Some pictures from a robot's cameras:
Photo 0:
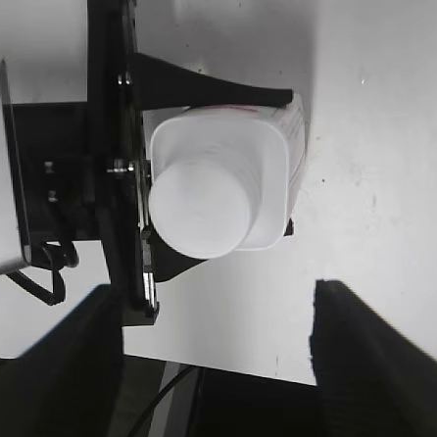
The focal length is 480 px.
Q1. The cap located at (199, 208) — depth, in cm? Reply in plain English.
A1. The distance between the lens and the cap located at (199, 208) is 16.8 centimetres.

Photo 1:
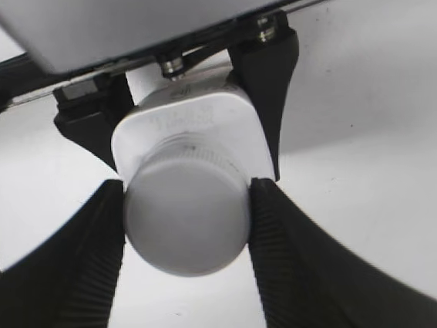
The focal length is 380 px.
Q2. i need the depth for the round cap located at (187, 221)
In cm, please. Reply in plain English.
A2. In this image, the depth of the round cap located at (187, 221) is roughly 11.2 centimetres.

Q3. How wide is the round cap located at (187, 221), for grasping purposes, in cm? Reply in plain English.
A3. To fit around the round cap located at (187, 221), the fingers should spread 3.7 centimetres.

